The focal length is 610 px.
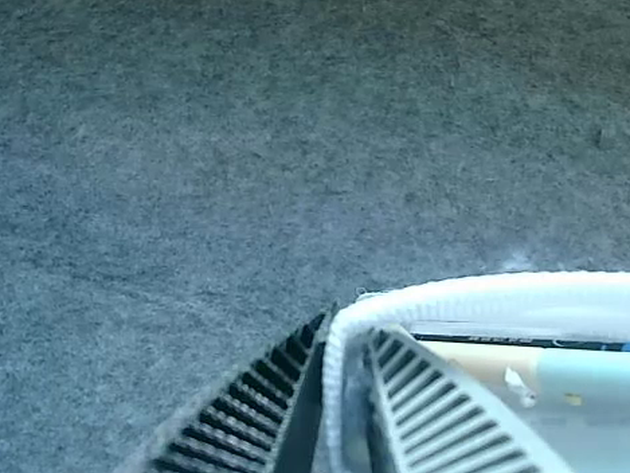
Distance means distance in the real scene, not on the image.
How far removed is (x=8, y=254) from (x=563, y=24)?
0.321 meters

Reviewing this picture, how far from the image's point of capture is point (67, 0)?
33.7 cm

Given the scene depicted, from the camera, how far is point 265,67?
0.328 meters

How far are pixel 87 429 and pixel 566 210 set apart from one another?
0.809 feet

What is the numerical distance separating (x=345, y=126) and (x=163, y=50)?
105mm

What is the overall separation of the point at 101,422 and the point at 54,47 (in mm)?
192

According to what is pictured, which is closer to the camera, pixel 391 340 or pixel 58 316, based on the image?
pixel 391 340

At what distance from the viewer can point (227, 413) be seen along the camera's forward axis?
103 millimetres

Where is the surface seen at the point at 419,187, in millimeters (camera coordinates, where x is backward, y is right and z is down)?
(-308, 54, -25)

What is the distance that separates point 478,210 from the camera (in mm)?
305

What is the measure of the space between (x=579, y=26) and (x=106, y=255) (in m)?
0.292

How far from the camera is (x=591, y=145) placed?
0.321 metres

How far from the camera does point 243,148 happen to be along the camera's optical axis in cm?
31.0

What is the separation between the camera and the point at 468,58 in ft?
1.108

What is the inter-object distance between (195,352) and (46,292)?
0.234 feet

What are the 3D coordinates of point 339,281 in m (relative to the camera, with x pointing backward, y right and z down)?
(-0.288, 0.012, 0.021)

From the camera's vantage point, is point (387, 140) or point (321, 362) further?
point (387, 140)

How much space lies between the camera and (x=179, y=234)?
292mm

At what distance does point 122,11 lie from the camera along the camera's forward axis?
1.104 feet

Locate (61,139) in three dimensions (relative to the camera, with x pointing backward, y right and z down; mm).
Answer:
(-307, -123, -48)
